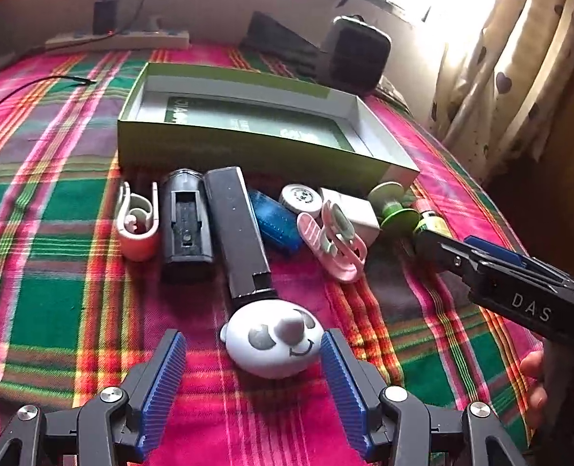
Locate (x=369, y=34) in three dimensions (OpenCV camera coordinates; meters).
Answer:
(0.143, -0.326, 0.406)

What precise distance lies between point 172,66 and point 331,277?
255 mm

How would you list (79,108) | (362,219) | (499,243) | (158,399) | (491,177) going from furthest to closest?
(491,177), (499,243), (79,108), (362,219), (158,399)

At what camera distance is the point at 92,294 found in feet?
0.39

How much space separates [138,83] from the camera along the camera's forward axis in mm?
215

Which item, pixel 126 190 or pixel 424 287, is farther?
pixel 424 287

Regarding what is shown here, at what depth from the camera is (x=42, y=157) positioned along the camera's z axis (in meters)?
0.16

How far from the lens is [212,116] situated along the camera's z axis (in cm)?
26.0

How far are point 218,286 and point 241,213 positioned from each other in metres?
0.04

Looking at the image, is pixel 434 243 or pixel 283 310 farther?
pixel 434 243

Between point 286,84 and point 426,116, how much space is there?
539mm

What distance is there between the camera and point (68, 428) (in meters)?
0.05

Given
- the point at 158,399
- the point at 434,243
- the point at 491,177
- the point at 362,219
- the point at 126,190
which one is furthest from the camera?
the point at 491,177

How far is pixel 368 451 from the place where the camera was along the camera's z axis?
0.193ft

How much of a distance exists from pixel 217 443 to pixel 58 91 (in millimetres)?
358

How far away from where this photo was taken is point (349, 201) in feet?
0.66

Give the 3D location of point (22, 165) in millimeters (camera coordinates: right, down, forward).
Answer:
(-189, -56, 152)

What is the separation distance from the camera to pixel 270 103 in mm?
315

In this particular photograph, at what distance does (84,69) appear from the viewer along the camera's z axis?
29.1 cm

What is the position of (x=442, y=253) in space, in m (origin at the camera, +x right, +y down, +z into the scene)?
(0.091, 0.010, 0.160)

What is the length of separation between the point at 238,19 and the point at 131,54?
0.25 metres

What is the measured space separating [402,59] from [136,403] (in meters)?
0.83

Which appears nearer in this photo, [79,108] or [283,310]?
[283,310]
